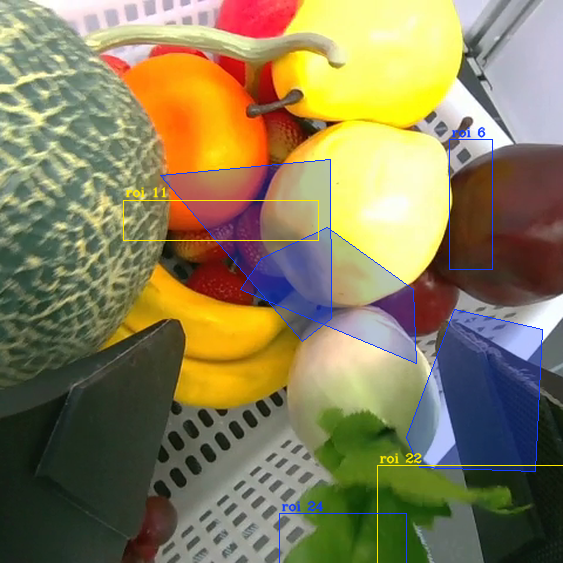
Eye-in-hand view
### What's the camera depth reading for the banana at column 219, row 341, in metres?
0.200 m

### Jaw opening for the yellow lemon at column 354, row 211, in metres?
0.073 m

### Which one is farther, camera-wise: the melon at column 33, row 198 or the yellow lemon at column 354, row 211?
the yellow lemon

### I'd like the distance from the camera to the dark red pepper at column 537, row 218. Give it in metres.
0.185 m

